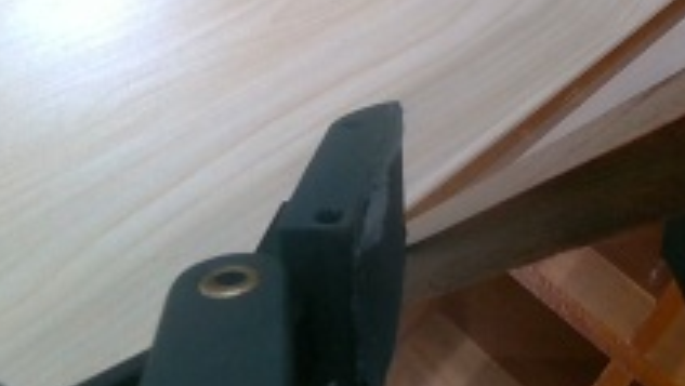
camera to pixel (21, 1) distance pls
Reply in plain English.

Maybe 339 millimeters.

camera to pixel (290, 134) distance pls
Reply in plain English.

Maybe 301 millimeters.

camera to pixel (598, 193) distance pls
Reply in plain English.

Maybe 73 millimeters.

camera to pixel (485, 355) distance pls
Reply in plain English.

Maybe 243 millimeters.

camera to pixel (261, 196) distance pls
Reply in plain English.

Maybe 281 millimeters.

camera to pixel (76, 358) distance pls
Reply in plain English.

Maybe 241 millimeters.

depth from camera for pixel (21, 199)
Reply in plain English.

About 275 millimeters.

